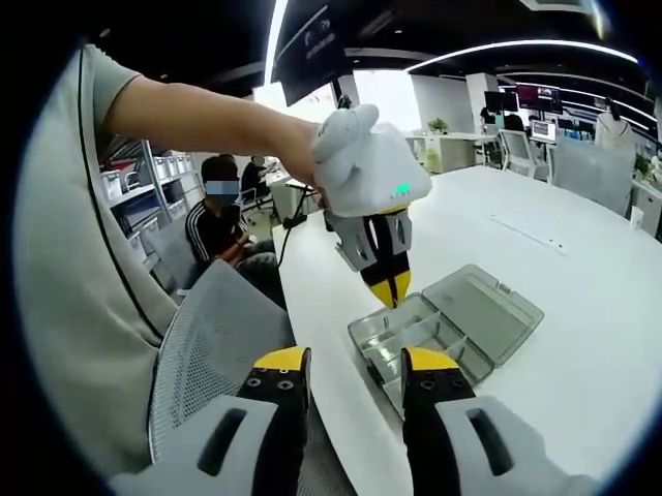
1. Which object has the greater depth, pixel (357, 225) or pixel (488, 192)?
pixel (488, 192)
2. Pixel (330, 368): more than 43 centimeters from the lens or not?
nope
3. closest to cam between pixel (201, 355) and pixel (397, 75)?
pixel (201, 355)
4. Is pixel (430, 95) more in the foreground than pixel (273, 216)?
nope
5. Distance, pixel (273, 216) to pixel (357, 225) (centimeters)?
approx. 352.9 centimeters
6. Distance of pixel (201, 355) relative to pixel (330, 368) (centimeters)?
approx. 17.6 centimeters
